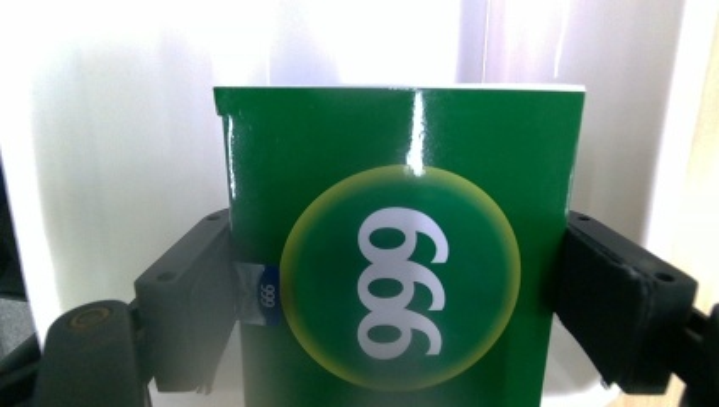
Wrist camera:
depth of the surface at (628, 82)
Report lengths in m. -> Roughly 0.212 m from the viewpoint.
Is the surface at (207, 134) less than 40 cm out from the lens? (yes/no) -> yes
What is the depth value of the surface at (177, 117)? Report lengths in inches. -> Close to 8.7 in.
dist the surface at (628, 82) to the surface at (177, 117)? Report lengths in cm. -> 26.6 cm or so.
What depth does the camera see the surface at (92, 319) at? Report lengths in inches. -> About 2.4 in from the camera.
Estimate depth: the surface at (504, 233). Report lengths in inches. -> 3.1 in or so.
